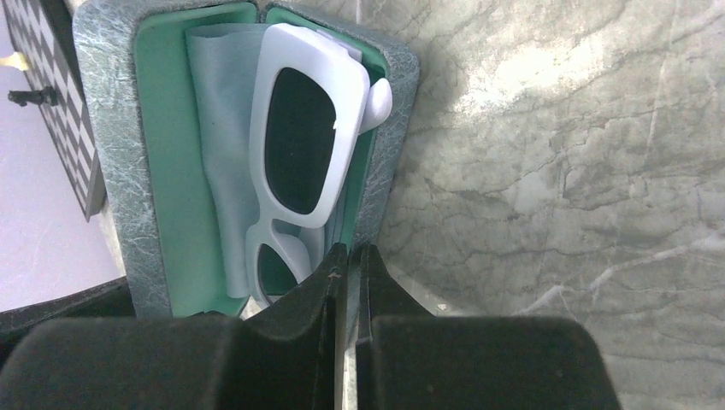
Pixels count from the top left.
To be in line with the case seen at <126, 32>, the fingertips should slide 4.9 centimeters left.
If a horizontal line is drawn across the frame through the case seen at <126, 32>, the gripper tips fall below it.
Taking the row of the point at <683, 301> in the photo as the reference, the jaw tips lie above it.
